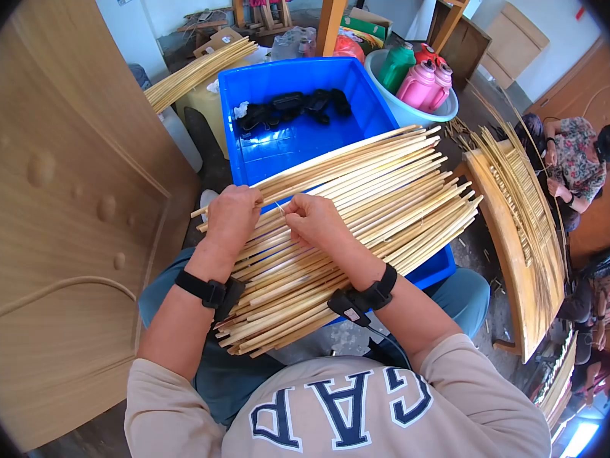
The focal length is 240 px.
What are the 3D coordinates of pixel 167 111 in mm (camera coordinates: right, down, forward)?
(-414, -355, 553)

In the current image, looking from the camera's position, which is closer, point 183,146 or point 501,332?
point 183,146

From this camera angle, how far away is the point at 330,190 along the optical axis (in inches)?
16.36

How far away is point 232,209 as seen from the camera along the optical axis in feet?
0.99

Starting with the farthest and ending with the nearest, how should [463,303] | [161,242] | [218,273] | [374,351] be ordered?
[161,242]
[374,351]
[463,303]
[218,273]

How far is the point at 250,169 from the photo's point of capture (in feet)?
1.95

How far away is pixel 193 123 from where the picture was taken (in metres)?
0.84

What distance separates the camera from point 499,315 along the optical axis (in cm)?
80.8

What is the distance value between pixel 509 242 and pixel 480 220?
0.26 metres

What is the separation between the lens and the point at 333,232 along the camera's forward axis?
11.99 inches

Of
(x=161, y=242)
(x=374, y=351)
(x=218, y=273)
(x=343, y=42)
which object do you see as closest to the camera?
(x=218, y=273)

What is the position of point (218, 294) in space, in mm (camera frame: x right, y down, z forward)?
(-111, 86, 282)

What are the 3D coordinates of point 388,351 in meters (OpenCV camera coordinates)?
(0.166, 0.242, 0.397)

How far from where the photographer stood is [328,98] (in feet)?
2.12

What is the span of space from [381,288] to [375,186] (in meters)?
0.22

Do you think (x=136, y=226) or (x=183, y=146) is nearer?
(x=136, y=226)

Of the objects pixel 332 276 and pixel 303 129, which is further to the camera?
pixel 303 129

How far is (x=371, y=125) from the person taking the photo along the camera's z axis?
0.59 meters

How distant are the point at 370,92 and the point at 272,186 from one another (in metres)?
0.40

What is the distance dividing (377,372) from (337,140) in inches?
23.35

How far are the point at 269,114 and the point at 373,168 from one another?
370 mm

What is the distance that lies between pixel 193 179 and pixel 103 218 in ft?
1.38

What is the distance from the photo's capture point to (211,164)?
825 millimetres
